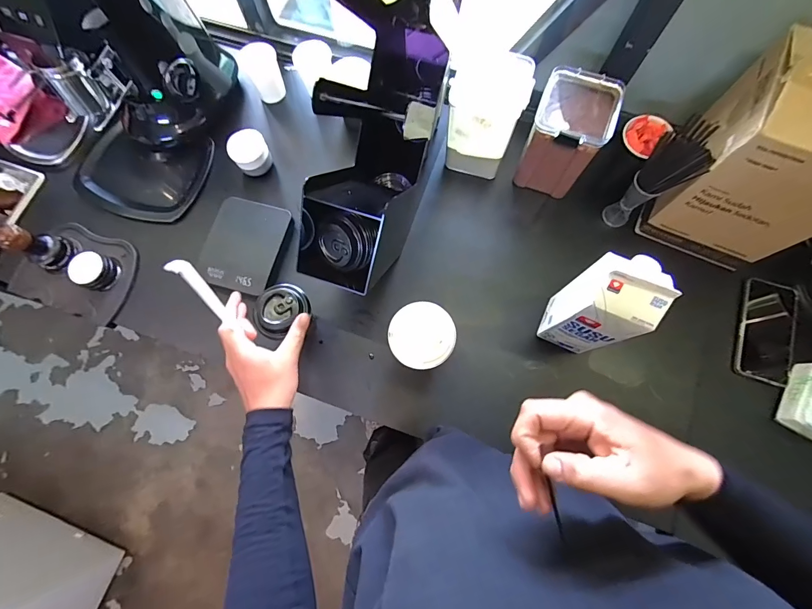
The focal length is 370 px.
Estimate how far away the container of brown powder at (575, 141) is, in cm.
59.2
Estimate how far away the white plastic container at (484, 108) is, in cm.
61.3
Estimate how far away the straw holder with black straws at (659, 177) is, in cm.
55.0
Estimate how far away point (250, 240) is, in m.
0.628
